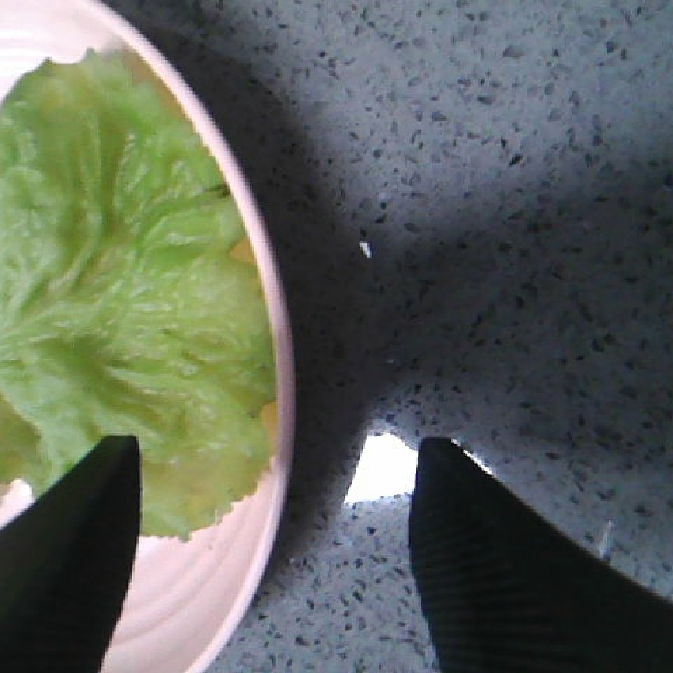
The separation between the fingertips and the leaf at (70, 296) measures 84 mm.
